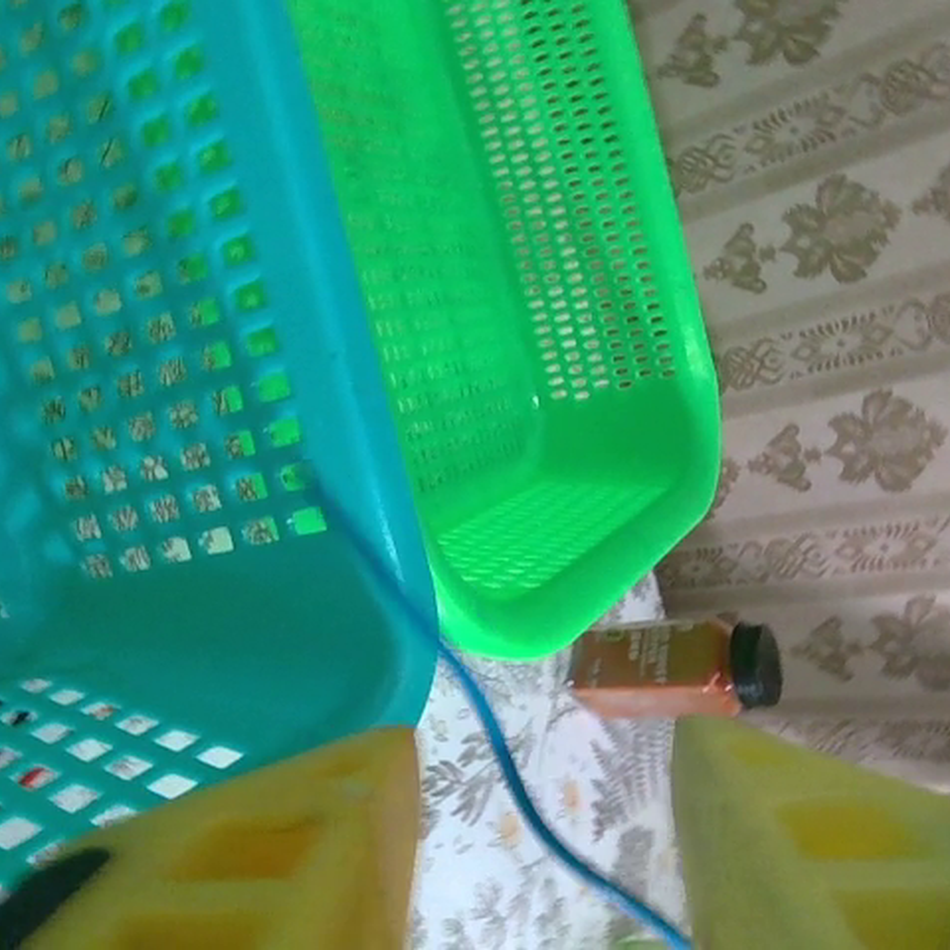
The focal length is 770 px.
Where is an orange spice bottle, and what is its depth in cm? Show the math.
Location: (711, 667)
Endpoints: (568, 673), (780, 665)
Apparent span = sqrt((780 - 568)^2 + (673 - 665)^2) = 212 px
Physical span: about 11.2 cm
Depth = focal length * physical span / apparent span = 770 * 11.2 / 212 = 40.7 cm
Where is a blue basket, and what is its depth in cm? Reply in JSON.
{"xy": [135, 618], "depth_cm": 19.5}
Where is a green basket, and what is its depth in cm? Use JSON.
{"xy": [491, 129], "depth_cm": 41.3}
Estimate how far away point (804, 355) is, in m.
0.52
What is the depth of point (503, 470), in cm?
40.2
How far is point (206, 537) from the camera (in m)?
0.18
